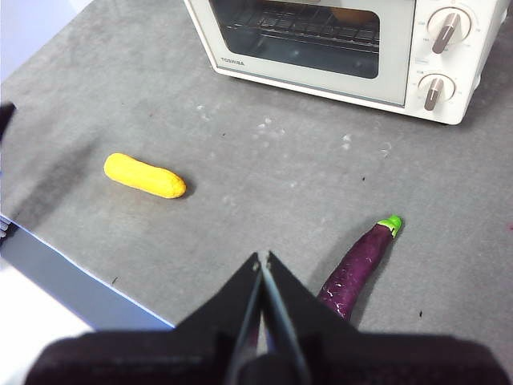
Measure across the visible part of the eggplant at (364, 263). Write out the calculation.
Physical size ≈ 3.1 cm
Endpoints: (346, 254), (374, 269)
Size in pixels = √((374 − 346)² + (269 − 254)²) = 32 px
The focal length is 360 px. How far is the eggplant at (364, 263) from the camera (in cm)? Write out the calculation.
Distance = focal length × physical size ÷ size in pixels = 360 × 3.1 ÷ 32 = 34.9 cm
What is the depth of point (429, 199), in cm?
40.9
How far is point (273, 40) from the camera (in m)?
0.460
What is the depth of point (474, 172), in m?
0.413
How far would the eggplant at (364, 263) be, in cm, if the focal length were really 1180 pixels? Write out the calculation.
Distance = focal length × physical size ÷ size in pixels = 1180 × 3.1 ÷ 32 = 114.3 cm
